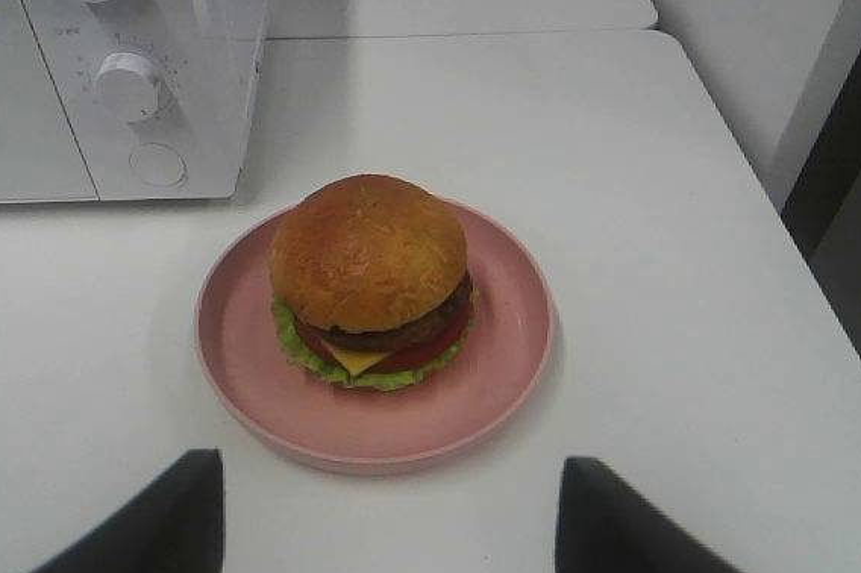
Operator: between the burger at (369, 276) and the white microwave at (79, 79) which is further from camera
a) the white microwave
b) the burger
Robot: a)
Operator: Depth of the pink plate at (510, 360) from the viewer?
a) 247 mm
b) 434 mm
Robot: b)
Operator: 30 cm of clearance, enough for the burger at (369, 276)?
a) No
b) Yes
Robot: b)
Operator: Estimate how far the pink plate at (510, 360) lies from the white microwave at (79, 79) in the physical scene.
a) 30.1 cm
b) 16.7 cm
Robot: a)
